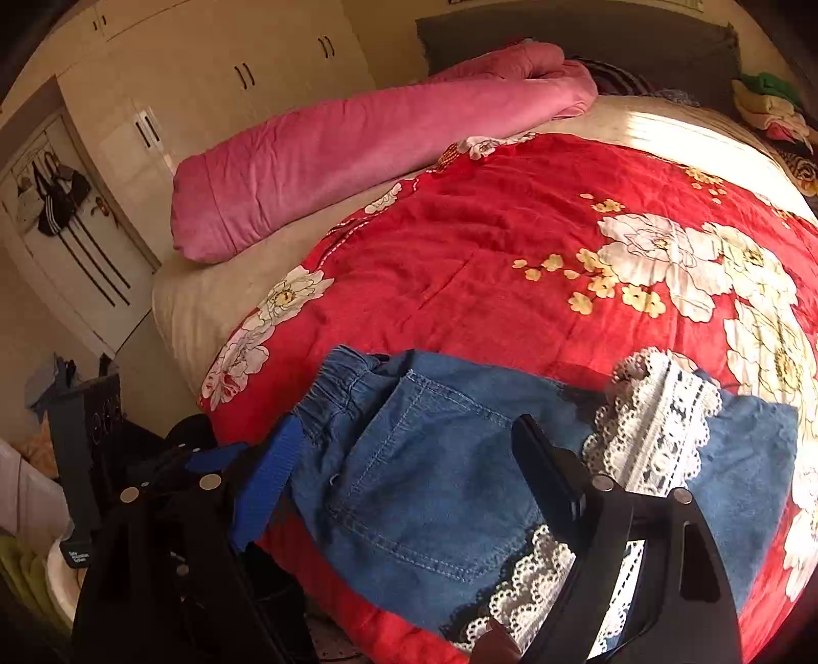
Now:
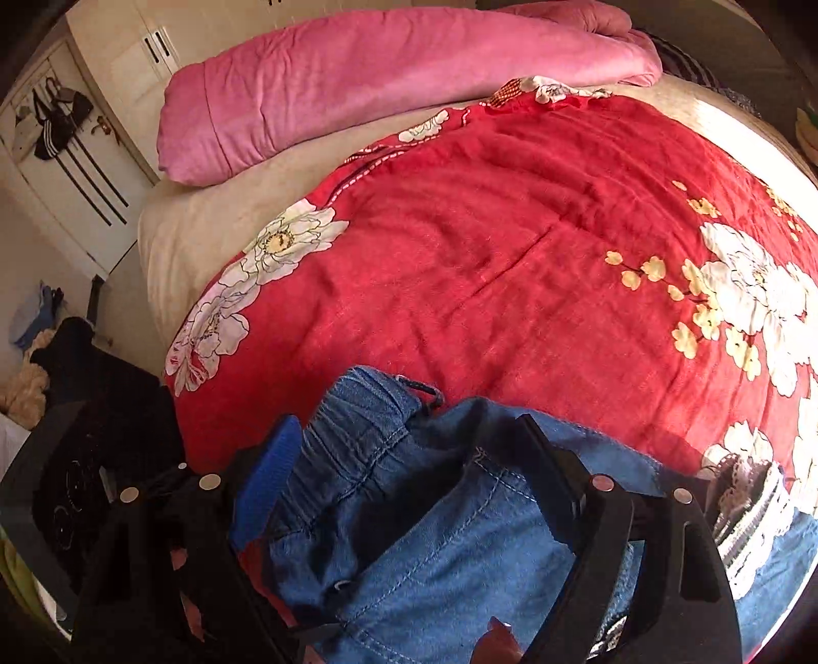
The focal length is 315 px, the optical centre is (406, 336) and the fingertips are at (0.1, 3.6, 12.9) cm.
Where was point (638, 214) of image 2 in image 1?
[538, 228]
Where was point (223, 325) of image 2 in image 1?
[249, 354]
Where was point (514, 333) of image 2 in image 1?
[446, 325]
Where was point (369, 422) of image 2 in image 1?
[346, 367]
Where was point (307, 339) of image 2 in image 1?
[311, 352]
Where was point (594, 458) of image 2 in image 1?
[498, 378]
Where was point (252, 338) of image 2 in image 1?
[271, 360]
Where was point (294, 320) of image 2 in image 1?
[300, 343]
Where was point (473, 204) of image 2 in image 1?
[418, 250]
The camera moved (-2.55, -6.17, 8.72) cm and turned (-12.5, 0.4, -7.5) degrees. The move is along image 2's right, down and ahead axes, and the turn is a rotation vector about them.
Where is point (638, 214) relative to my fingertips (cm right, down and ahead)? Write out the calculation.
Same point in image 1: (538, 228)
Lens distortion: too large to triangulate
Depth by eye ≈ 18.5 cm
Right of the camera ≈ 18.4 cm
Down from the camera ≈ -9.7 cm
Offset = (right, down, depth) - fingertips = (18.4, -9.7, 18.5) - (0.1, 3.6, 12.9) = (18.3, -13.3, 5.6) cm
Would the fingertips close on that exact spot? no
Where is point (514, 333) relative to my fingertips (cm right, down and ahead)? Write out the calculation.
Same point in image 1: (446, 325)
Lens distortion: small
Without the rotation = (446, 325) rotated by (12.5, -0.4, 7.5) degrees = (451, 260)
Shift in y = 260 - 333 = -73 px
Pixels from centre = 260 - 336 = -76 px
Depth = (focal length · move down - pixels from centre · move ahead) / shift = (315 · (-6.17) - (-76) · 8.72) / (-73) = (-1943.55 - (-662.72)) / (-73) = -1280.83 / (-73) = 17.5 cm
Right of the camera ≈ 6.2 cm
Down from the camera ≈ -0.2 cm
Offset = (right, down, depth) - fingertips = (6.2, -0.2, 17.5) - (0.1, 3.6, 12.9) = (6.1, -3.8, 4.6) cm
Would the fingertips close on that exact spot? no
